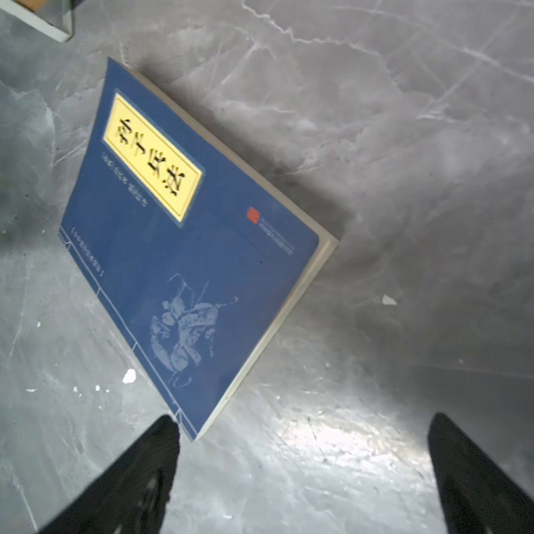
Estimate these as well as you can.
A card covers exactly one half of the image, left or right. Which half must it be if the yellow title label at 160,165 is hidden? left
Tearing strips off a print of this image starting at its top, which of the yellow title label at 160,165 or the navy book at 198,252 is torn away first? the yellow title label
